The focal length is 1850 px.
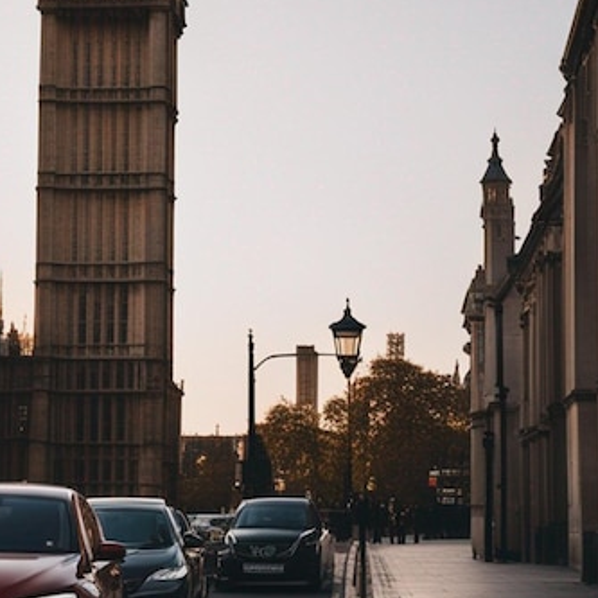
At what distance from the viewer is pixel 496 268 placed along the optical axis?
6420 cm

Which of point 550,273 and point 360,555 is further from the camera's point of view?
point 550,273

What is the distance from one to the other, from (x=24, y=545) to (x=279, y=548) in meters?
19.4

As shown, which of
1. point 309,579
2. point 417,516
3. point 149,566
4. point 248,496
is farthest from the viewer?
point 417,516

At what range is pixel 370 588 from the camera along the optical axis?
102 ft

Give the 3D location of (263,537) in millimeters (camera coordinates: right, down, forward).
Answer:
(-612, 4061, 31822)

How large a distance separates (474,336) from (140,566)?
5565 cm

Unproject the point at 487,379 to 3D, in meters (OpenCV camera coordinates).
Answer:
(6.37, 2.72, 62.95)

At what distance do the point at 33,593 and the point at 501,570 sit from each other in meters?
29.2

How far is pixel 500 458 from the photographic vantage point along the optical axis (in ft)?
178

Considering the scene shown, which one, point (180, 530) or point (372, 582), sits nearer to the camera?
point (180, 530)

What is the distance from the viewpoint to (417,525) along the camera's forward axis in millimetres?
76917

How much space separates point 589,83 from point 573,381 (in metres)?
4.70

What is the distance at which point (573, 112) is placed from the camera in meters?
27.6

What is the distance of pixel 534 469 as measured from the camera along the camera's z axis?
44582 mm

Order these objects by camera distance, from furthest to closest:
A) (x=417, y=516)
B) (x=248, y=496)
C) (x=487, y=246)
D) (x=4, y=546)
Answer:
(x=417, y=516) > (x=487, y=246) > (x=248, y=496) > (x=4, y=546)

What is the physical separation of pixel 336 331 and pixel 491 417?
2980 cm

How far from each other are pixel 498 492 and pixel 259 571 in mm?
27560

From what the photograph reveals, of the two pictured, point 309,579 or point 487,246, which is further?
point 487,246

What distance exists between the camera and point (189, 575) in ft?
62.5

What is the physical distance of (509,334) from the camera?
204 ft

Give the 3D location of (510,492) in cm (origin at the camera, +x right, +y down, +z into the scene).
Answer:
(612, 559, 5396)

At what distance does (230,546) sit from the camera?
3192 centimetres
